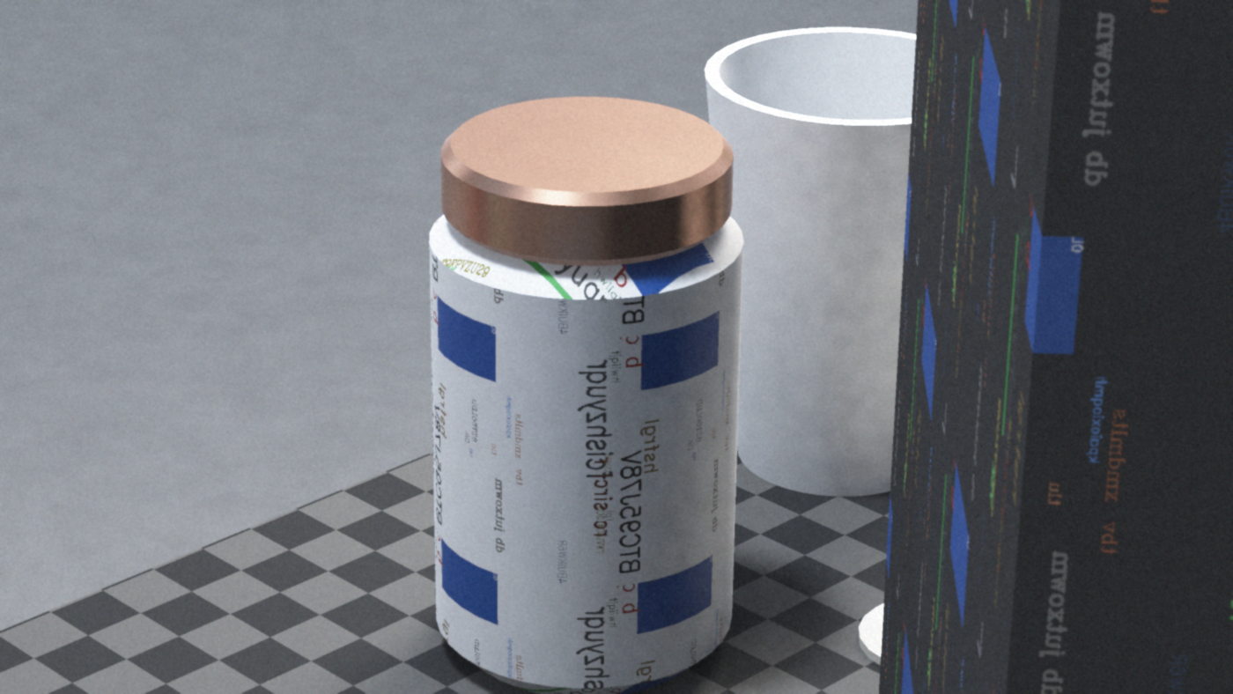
In camera coordinates, point column 835, row 369 has a depth of 0.650 m.
From point column 728, row 180 to the jar at column 585, row 393 it is 0.050 m.
Checking point column 1056, row 385 against the jar at column 585, row 393, the farther from the camera turns out to be the jar at column 585, row 393.
Of the pair point column 891, row 262 and point column 395, row 138, the one farther out is point column 395, row 138.
